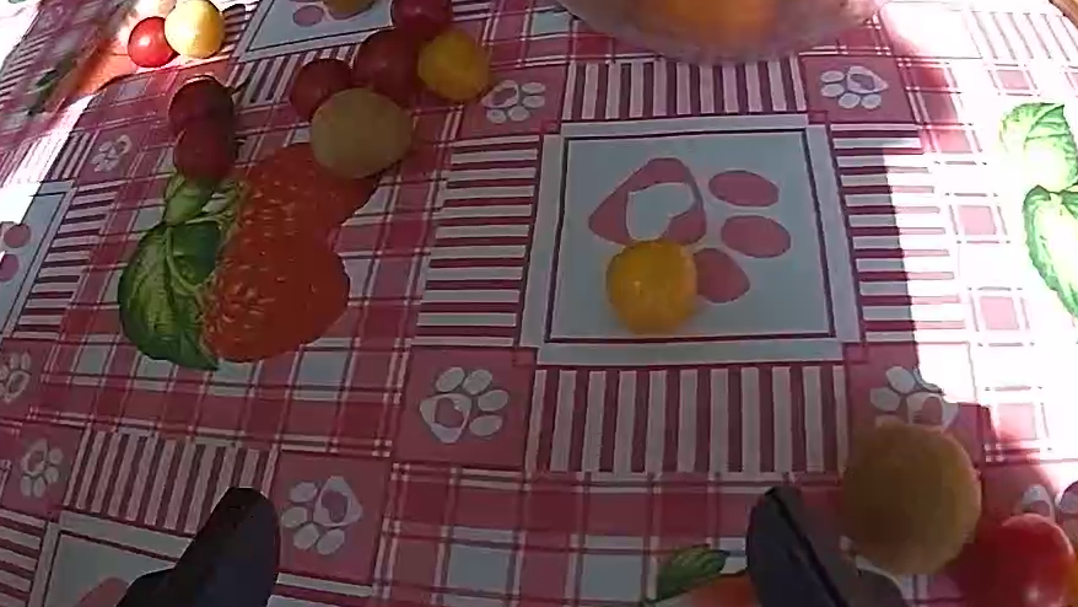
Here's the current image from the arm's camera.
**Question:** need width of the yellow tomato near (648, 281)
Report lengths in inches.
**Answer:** Around 0.8 in across.

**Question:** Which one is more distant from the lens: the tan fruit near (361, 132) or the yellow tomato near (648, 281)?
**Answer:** The tan fruit, I'd say.

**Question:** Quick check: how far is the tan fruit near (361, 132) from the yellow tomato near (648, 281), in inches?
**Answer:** Close to 3.5 in.

